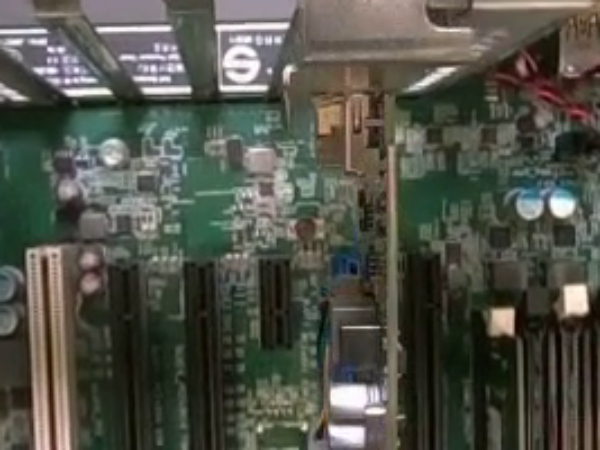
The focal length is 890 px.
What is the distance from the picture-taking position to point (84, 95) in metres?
0.229

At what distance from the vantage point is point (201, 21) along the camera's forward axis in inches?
5.81

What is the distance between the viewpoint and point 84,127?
9.55 inches

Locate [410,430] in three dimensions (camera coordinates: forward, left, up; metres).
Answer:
(0.248, -0.031, -0.058)

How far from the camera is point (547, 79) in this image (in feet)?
0.787

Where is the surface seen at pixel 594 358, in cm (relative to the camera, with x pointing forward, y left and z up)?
(25.1, -8.3, -3.8)

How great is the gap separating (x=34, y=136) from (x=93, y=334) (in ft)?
0.185

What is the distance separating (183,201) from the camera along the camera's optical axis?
0.803 feet

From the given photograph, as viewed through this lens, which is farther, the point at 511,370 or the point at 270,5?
the point at 511,370

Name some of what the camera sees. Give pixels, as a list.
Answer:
- gpu (344, 383)

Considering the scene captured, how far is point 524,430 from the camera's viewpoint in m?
0.251

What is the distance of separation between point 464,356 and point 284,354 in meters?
0.051

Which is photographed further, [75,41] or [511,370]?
[511,370]

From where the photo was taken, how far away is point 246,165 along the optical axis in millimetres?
246

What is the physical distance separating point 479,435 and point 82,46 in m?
0.156

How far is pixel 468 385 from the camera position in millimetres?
250

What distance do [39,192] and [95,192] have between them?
0.015m

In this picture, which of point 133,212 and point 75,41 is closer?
point 75,41
